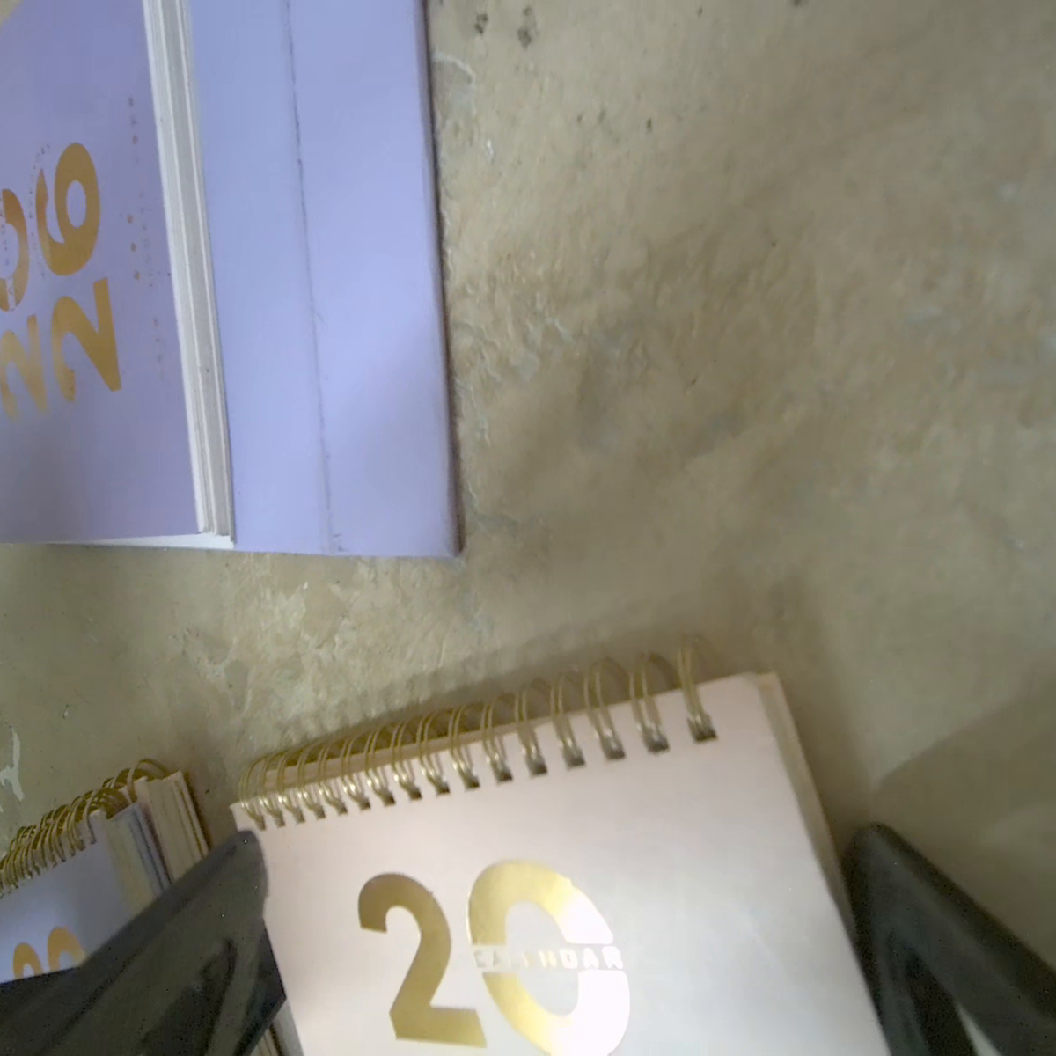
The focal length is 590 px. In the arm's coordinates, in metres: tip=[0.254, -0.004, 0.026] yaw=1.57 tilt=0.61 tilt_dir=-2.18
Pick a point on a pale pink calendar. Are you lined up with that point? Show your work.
Pale pink calendar: at (539, 913)
Spot straight below the gripper: (587, 828)
Gap right in the picture ≈ -0.011 m
Gap up in the picture ≈ -0.019 m
Picture right, in the arm's axes = (cos(yaw), sin(yaw)) = (cos(1.57), sin(1.57)) = (0.001, 1.000)
Picture up, in the arm's axes = (-sin(yaw), cos(yaw)) = (-1.000, 0.001)
Move = gap right · picture right + gap up · picture up = -0.011 · (0.001, 1.000) + (-0.019) · (-1.000, 0.001) = (0.019, -0.011) m
Target = tip + move = (0.254, -0.004) + (0.019, -0.011) = (0.273, -0.015) m
Length of the move = √(0.019² + (-0.011)²) = 0.022 m
Lined up (within 0.02 m)? 0.022 ≥ 0.02, so no
